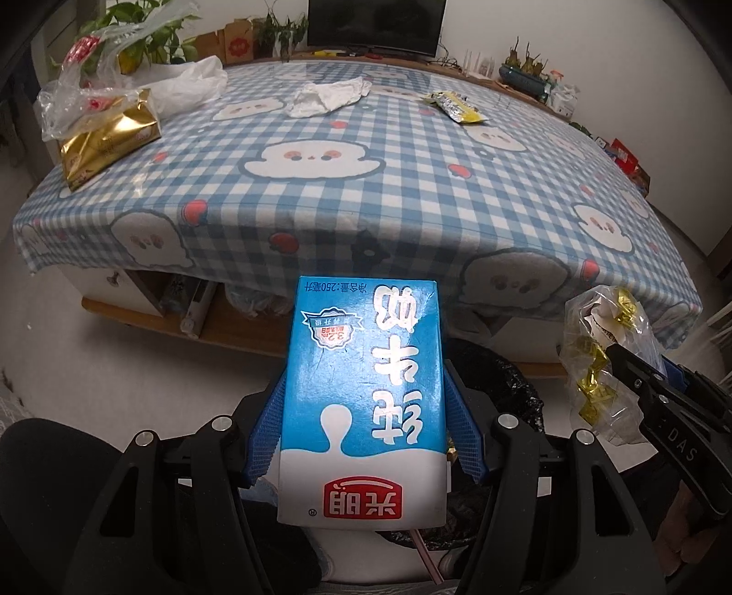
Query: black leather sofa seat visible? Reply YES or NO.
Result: NO
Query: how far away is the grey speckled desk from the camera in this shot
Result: not visible
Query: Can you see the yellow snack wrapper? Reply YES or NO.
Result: YES
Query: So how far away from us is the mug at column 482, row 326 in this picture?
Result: no mug visible
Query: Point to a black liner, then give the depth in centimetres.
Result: column 503, row 380, 34.8 centimeters
